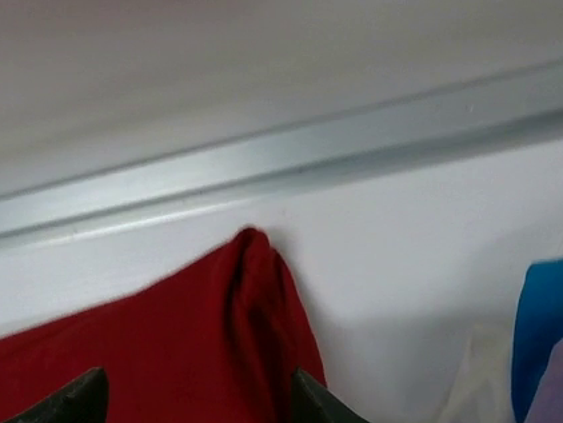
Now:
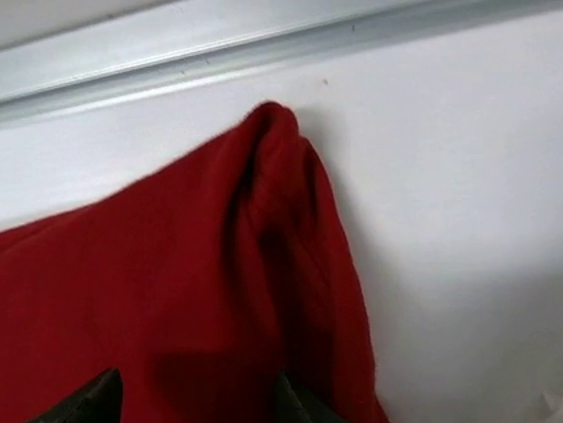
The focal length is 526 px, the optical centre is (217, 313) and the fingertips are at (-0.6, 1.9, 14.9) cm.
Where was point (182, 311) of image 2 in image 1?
[195, 368]
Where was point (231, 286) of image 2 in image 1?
[228, 348]
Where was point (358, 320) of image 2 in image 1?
[315, 365]
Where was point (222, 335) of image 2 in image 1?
[227, 384]
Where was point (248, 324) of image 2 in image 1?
[241, 374]
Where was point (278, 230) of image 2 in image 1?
[259, 308]
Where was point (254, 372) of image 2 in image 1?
[246, 407]
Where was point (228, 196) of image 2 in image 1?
[225, 288]
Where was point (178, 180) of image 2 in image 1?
[190, 279]
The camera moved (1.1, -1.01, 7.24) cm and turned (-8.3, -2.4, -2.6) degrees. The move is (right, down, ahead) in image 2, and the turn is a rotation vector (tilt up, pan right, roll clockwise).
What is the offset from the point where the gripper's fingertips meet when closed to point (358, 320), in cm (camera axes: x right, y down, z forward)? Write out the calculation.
In image 1: (315, 365)
Lens distortion: small
Corrected for the turn = (315, 365) rotated by (8.3, 2.4, 2.6) degrees = (337, 294)
Shift in y = 294 - 320 = -26 px
Pixels from centre = 294 - 313 = -19 px
Depth = (focal length · move down - pixels from centre · move ahead) / shift = (526 · (-1.01) - (-19) · 7.24) / (-26) = (-531.26 - (-137.56)) / (-26) = -393.7 / (-26) = 15.1 cm
Right of the camera = (x - centre x) · depth / focal length = (358 - 217) · 15.1 / 526 = 4.0 cm
Down from the camera = (y - centre y) · depth / focal length = (320 - 313) · 15.1 / 526 = 0.2 cm
Offset = (right, down, depth) - fingertips = (4.0, 0.2, 15.1) - (-0.6, 1.9, 14.9) = (4.6, -1.7, 0.2) cm
Would the fingertips close on that exact spot? maybe
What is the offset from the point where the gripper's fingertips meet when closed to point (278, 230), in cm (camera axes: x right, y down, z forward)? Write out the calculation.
In image 1: (259, 308)
Lens distortion: small
Corrected for the turn = (259, 308) rotated by (8.3, 2.4, 2.6) degrees = (284, 233)
Shift in x = 284 - 278 = 6 px, too small to triangulate
Depth ≈ 15.3 cm
Right of the camera = (x - centre x) · depth / focal length = (278 - 217) · 15.3 / 526 = 1.8 cm
Down from the camera = (y - centre y) · depth / focal length = (230 - 313) · 15.3 / 526 = -2.4 cm
Offset = (right, down, depth) - fingertips = (1.8, -2.4, 15.3) - (-0.6, 1.9, 14.9) = (2.4, -4.3, 0.4) cm
Would the fingertips close on that exact spot? no
